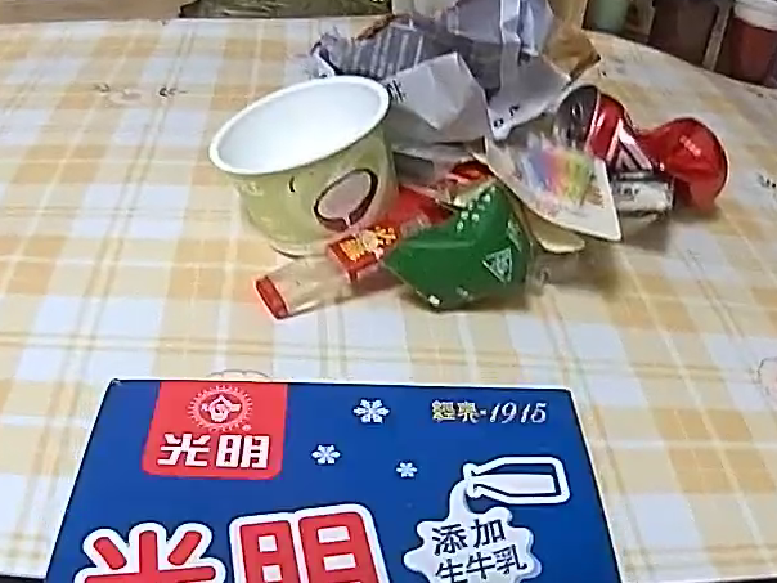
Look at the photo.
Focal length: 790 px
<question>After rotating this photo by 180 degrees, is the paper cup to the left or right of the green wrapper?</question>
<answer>right</answer>
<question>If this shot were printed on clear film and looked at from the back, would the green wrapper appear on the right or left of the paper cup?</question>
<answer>left</answer>
